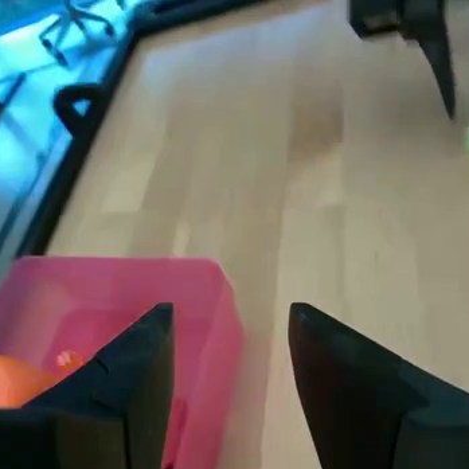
Input: How big is the gap between the gripper tips and the pink tray seen at [196, 288]? Roughly is fine.
Output: Looks like 20 cm.
